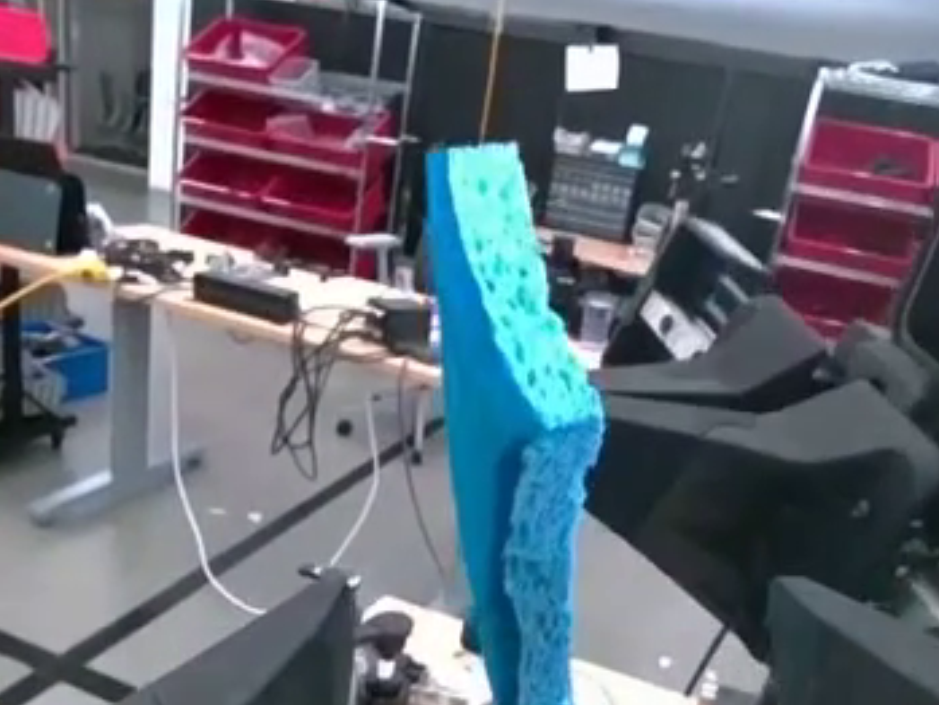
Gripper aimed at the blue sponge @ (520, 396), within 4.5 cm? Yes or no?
yes

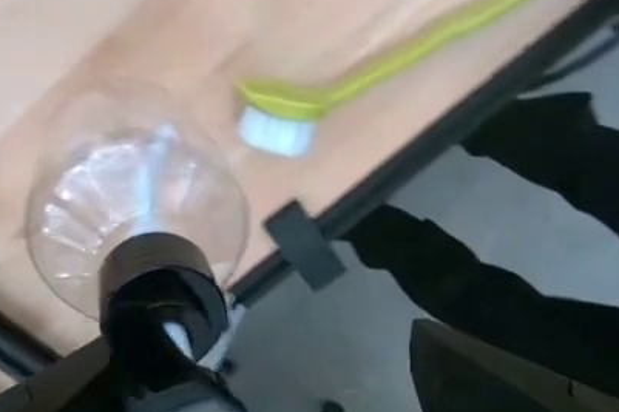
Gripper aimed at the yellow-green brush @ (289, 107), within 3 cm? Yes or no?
no

